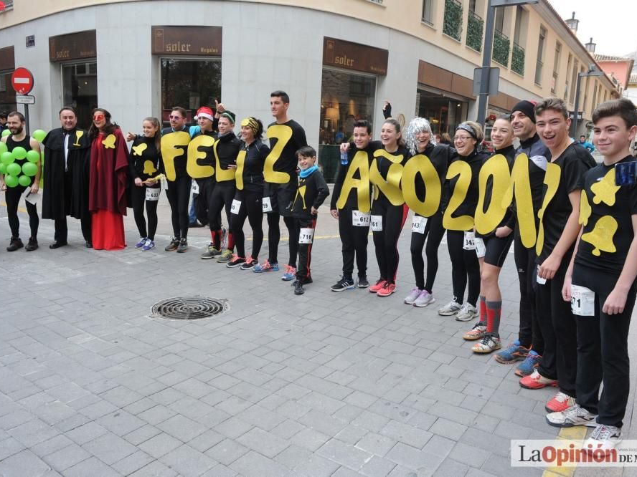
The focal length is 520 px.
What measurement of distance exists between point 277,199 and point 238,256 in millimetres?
1169

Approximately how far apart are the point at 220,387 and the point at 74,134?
224 inches

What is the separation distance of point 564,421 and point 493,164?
2.21m

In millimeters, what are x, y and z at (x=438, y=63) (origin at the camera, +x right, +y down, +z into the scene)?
(4187, -6116, 18214)

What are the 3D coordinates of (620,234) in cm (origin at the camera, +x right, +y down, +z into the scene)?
(177, -2, 305)

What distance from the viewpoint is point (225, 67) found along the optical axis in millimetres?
13470

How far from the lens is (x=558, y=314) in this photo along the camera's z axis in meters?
3.66

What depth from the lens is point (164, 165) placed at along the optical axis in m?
7.93

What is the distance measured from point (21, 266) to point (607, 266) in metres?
6.88

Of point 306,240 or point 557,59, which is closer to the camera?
point 306,240

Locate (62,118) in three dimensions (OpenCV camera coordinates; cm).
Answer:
(-384, -180, 792)

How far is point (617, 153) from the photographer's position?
10.0ft

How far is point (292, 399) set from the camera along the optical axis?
3.76m

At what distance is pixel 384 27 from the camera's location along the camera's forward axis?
15345 mm

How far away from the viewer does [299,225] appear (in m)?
6.77

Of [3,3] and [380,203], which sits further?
[3,3]

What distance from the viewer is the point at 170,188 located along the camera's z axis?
8.05 meters

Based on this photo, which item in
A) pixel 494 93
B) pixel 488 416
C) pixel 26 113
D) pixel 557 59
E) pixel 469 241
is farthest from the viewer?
pixel 557 59

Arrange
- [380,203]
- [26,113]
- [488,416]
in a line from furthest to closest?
[26,113] → [380,203] → [488,416]

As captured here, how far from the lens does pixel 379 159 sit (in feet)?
19.8

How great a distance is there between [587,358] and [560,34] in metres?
32.7

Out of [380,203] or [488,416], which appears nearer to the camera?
[488,416]

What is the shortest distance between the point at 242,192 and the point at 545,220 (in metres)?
4.24
